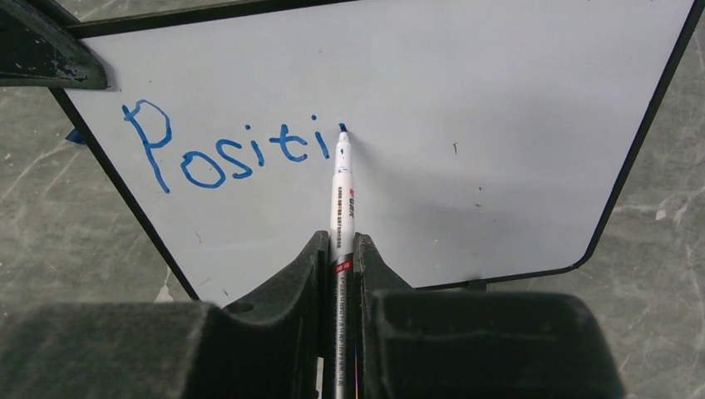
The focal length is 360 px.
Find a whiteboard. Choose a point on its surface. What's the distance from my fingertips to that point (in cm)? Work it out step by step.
Where the fingertips would meet: at (345, 243), depth ≈ 14.9 cm
Whiteboard: at (488, 93), depth ≈ 17.8 cm
Forward = object depth - fingertip depth = 17.8 - 14.9 = 2.9 cm
Right of the fingertips ≈ 7.0 cm
Down from the fingertips ≈ -7.1 cm
Total distance = √(forward² + right² + down²) = √(2.9² + 7.0² + (-7.1)²) = 10.4 cm
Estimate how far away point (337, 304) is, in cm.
11.5
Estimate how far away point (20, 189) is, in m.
0.333
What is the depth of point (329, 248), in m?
0.138
